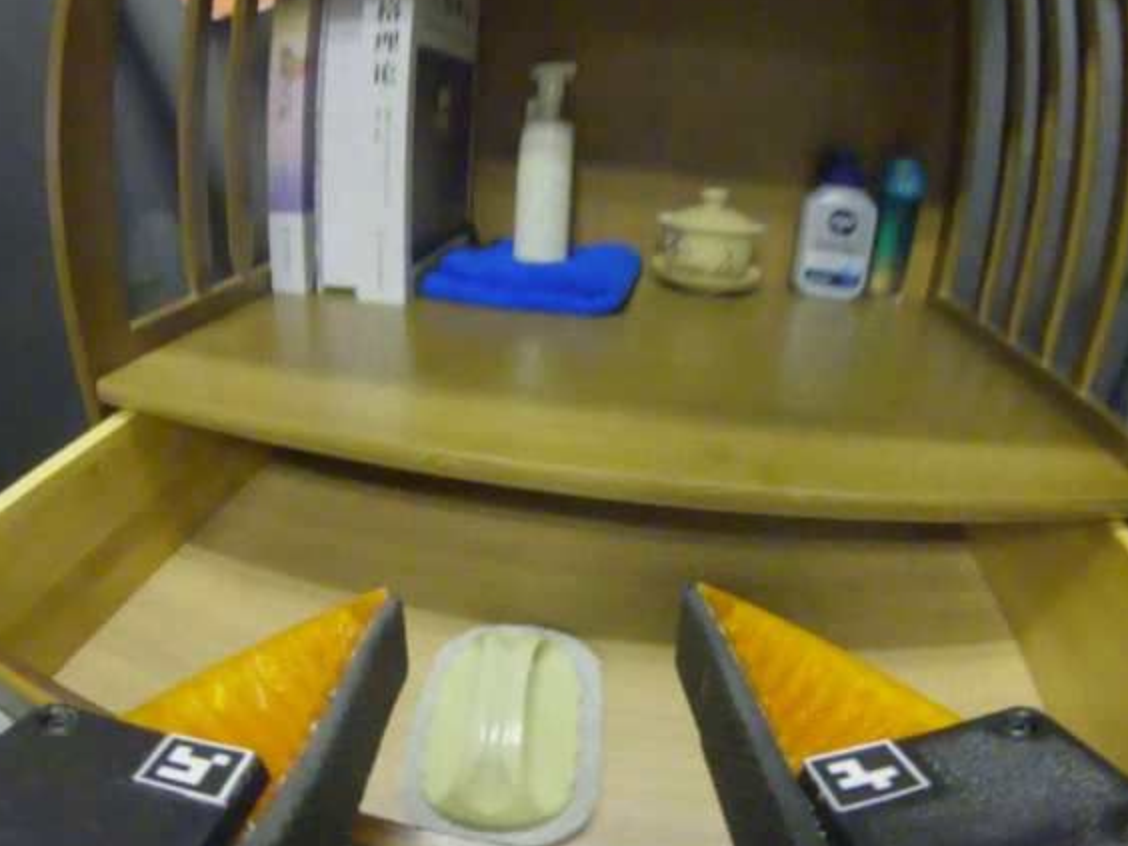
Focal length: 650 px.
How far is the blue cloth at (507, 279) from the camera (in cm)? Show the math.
Real size: about 14.3 cm
Endpoints: (423, 279), (637, 279)
Size in the image = 637 - 423 = 214 px
Distance = focal length * real size / size in the image = 650 * 14.3 / 214 = 43.4 cm
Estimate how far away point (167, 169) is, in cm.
95.1
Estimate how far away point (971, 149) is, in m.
0.429
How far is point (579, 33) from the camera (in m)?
0.478
